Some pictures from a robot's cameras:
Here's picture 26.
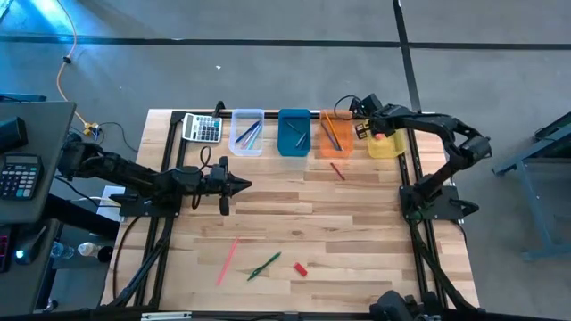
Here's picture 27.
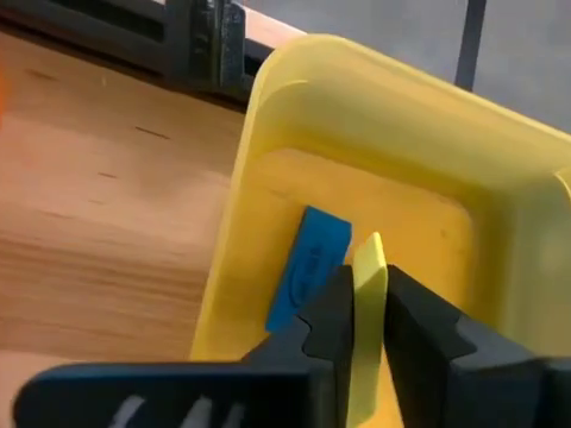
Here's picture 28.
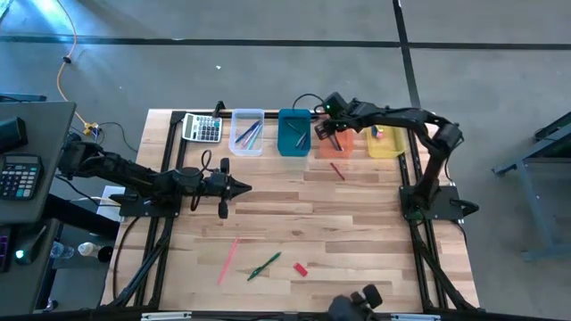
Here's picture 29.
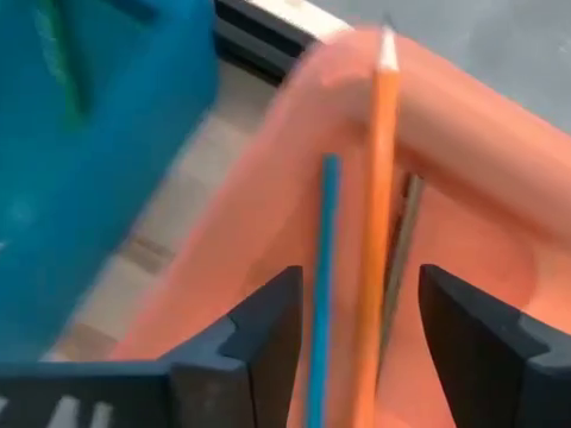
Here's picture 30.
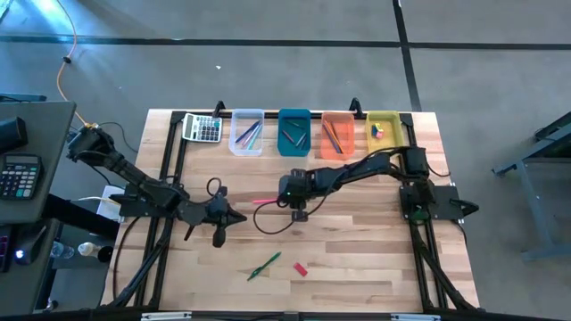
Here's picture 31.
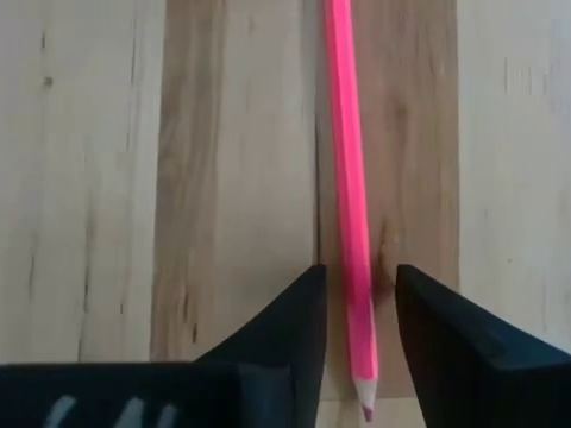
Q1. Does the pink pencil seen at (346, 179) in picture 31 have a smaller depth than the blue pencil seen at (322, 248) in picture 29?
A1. yes

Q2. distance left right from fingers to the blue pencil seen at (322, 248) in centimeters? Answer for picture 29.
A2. left 1.3

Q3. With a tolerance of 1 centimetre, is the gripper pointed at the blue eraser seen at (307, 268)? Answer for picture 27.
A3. no

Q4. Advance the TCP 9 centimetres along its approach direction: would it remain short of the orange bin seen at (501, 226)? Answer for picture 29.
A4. no

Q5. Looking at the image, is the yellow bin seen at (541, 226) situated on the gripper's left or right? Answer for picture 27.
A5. right

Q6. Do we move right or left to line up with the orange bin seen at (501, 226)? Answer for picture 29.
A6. right

